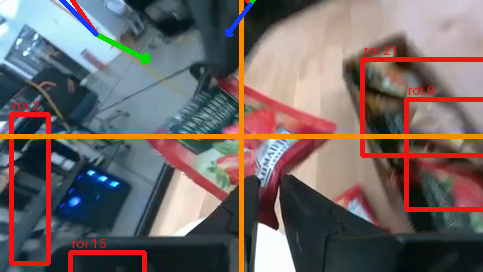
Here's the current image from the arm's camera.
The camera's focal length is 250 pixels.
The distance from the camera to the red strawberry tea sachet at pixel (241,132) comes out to 125 mm.
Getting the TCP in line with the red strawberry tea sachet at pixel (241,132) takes 11 mm left and 15 mm up.
